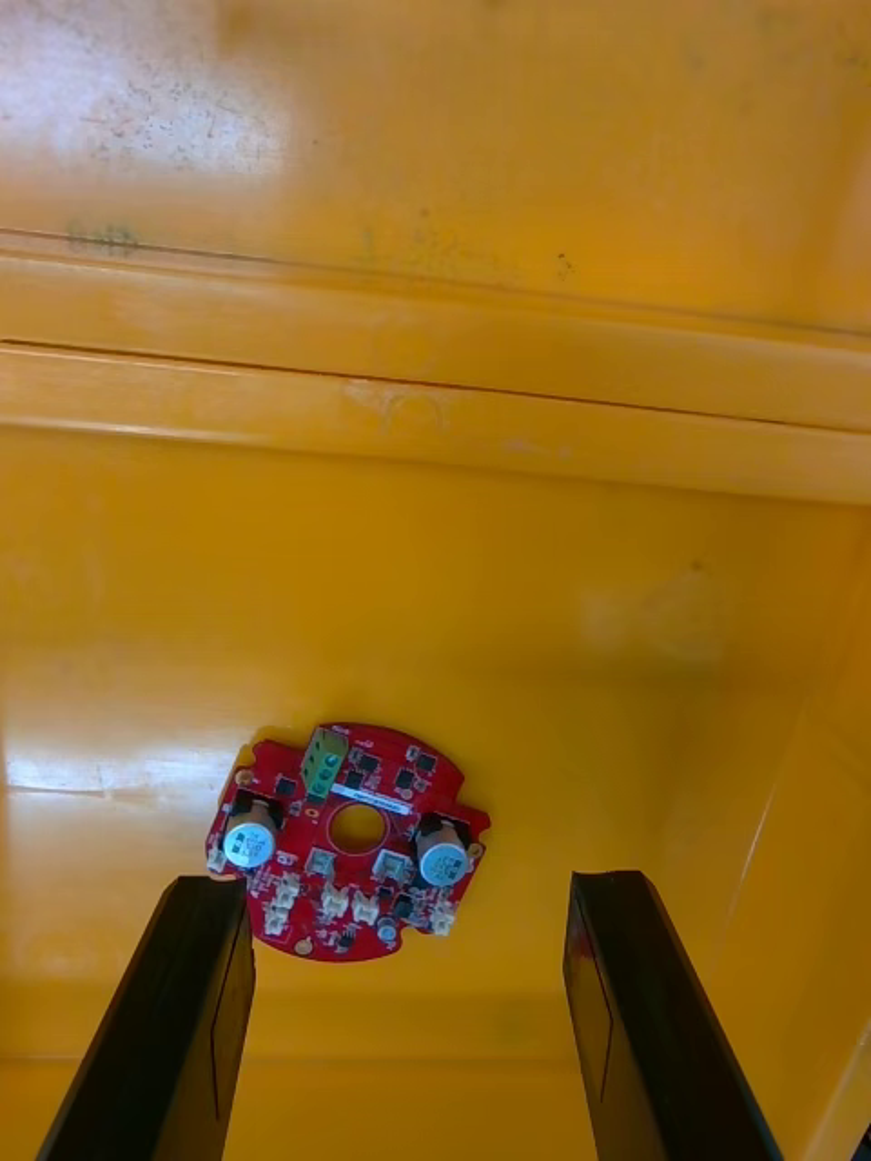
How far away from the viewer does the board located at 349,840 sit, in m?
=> The camera is 0.25 metres from the board located at 349,840.
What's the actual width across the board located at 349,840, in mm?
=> The board located at 349,840: about 91 millimetres.
